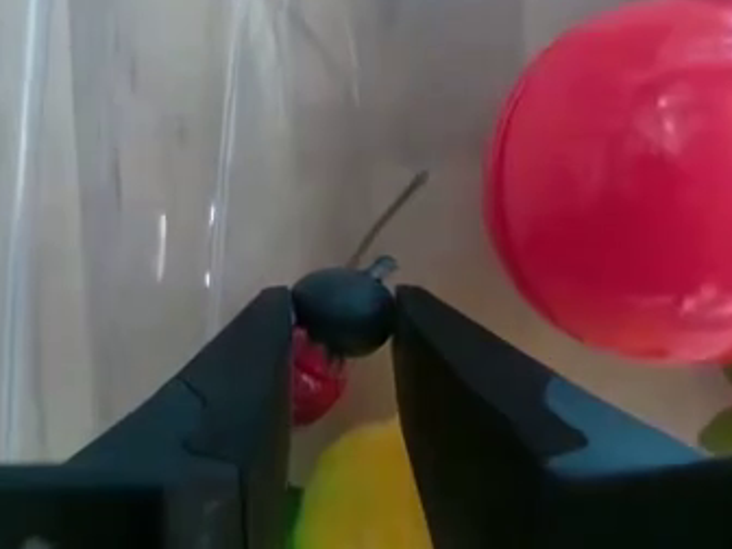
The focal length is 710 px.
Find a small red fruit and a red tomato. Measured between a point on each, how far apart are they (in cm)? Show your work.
Small red fruit: at (316, 371), depth ≈ 10.8 cm
Red tomato: at (698, 179), depth ≈ 8.7 cm
Offset across the image ≈ 5.4 cm
Depth offset = 10.8 - 8.7 = 2.1 cm
Straight-line distance = √(offset across the image² + depth offset²) = √(5.4² + 2.1²) = 5.8 cm
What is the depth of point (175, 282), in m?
0.14
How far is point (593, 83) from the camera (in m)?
0.09
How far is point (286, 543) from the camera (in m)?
0.11
